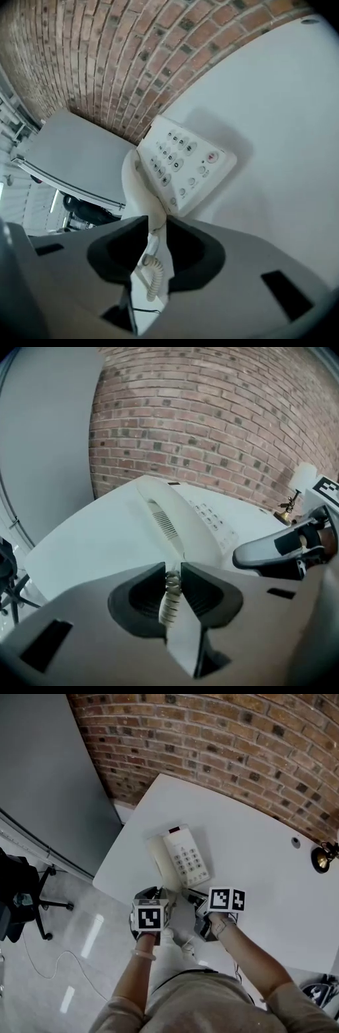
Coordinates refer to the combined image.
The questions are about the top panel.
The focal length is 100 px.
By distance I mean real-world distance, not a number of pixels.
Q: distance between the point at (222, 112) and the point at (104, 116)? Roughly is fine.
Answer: Approx. 31 inches.
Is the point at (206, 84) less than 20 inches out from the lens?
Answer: Yep.
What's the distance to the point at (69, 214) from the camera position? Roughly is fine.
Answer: Approx. 115 inches.
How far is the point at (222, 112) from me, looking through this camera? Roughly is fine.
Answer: Approx. 7 inches.
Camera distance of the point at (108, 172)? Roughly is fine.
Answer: Approx. 25 inches.
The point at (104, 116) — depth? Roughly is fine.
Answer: Approx. 24 inches.
